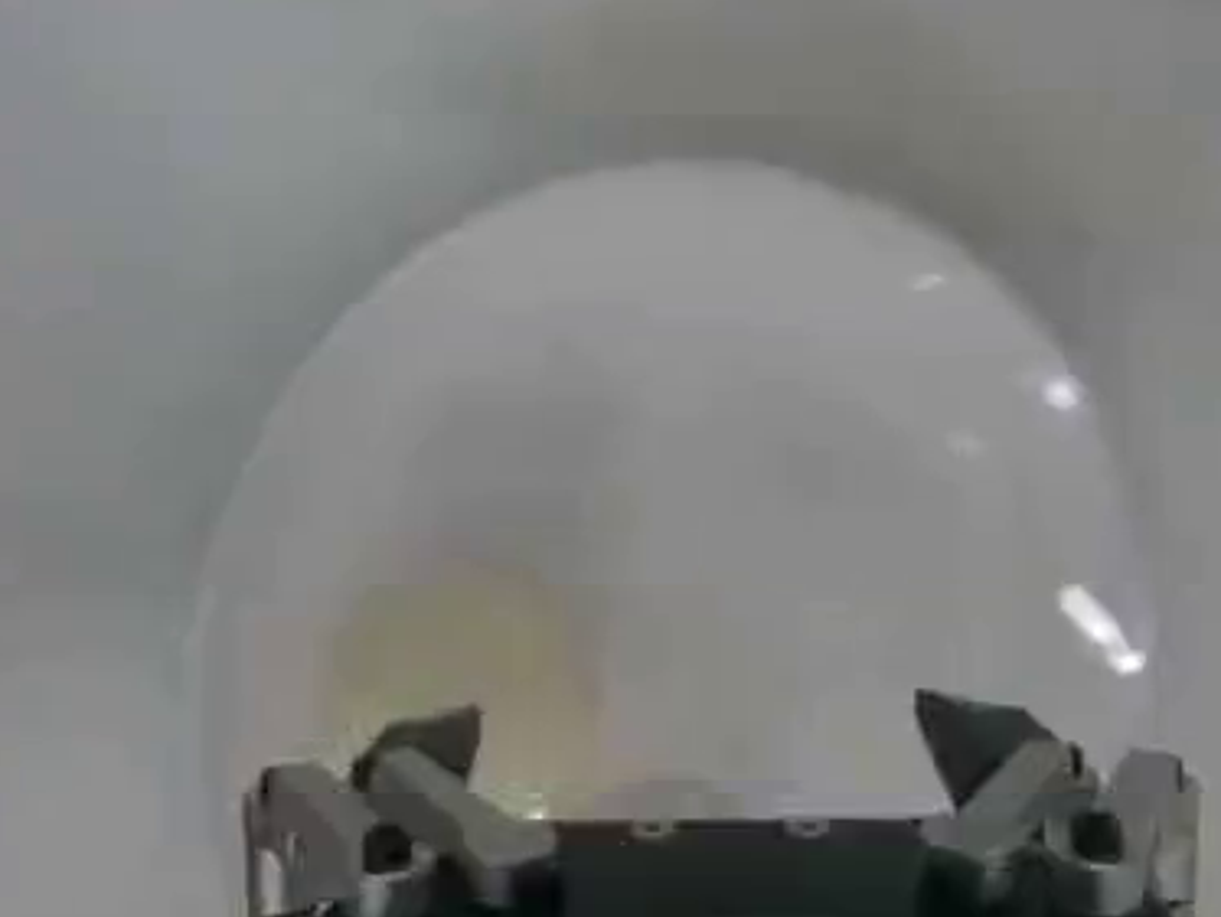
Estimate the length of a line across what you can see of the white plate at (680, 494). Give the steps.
Actual span ≈ 28.2 cm
Edge pixels: (239, 487), (1111, 487)
Span in the image = 1111 - 239 = 872 px
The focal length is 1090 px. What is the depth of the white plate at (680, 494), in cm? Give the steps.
Distance from the camera = focal length × actual span / span in the image = 1090 × 28.2 / 872 = 35.2 cm
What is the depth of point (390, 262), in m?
0.318
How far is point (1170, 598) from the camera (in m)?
0.405
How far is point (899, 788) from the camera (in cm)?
37.1
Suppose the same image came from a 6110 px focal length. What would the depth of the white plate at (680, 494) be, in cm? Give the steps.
Distance from the camera = focal length × actual span / span in the image = 6110 × 28.2 / 872 = 197.6 cm
